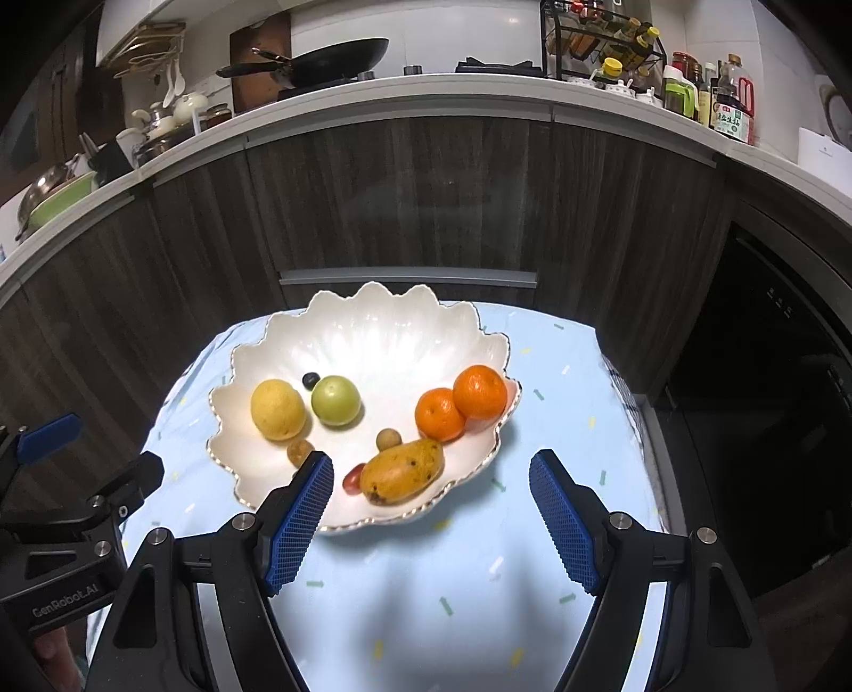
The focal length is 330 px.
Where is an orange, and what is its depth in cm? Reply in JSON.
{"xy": [439, 419], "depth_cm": 27.1}
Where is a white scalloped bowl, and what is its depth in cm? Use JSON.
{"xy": [400, 347], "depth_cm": 37.0}
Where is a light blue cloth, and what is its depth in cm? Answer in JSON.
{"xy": [459, 599], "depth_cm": 19.6}
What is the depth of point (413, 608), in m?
0.19
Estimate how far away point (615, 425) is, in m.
0.28
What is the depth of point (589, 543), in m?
0.07
